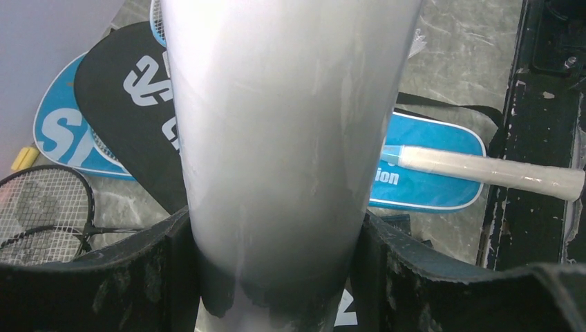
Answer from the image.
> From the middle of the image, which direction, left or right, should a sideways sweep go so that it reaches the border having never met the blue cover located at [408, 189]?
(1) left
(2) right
1
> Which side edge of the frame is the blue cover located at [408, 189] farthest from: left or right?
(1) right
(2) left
2
